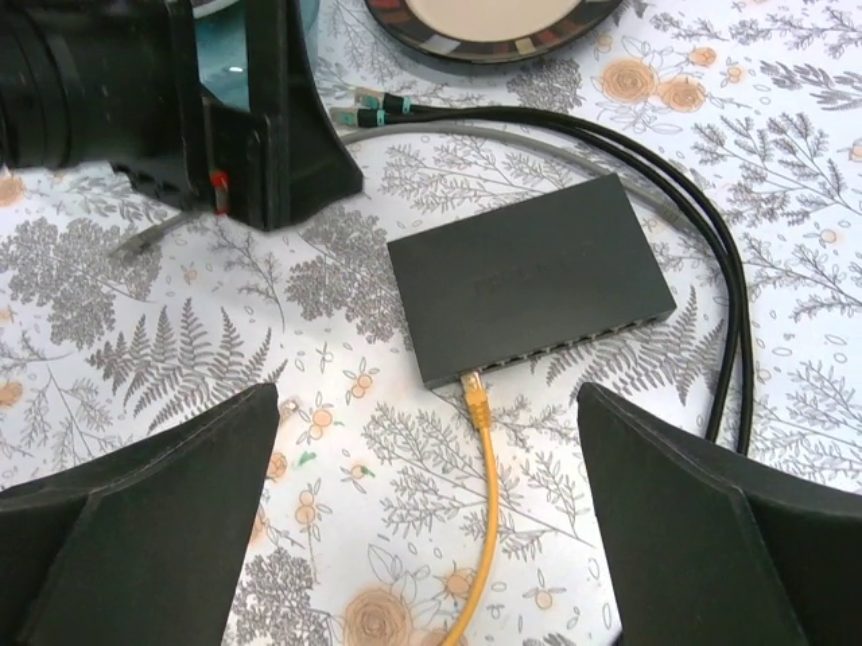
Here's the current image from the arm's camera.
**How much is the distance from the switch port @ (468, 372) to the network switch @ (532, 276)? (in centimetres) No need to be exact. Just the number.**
7

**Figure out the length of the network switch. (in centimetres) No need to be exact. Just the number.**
16

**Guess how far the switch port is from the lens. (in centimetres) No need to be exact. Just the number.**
32

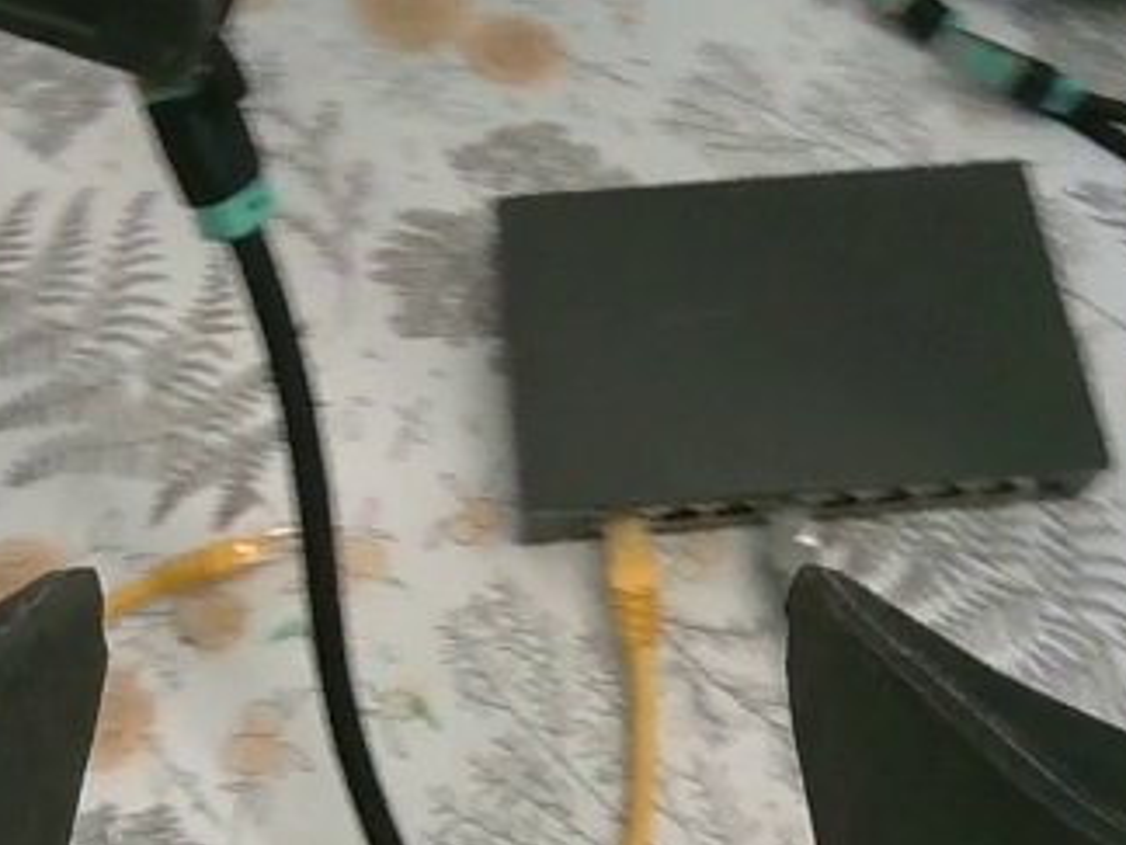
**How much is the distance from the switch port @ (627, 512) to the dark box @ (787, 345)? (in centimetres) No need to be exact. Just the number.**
7

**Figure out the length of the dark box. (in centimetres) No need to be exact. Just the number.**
16

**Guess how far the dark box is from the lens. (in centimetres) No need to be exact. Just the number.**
38

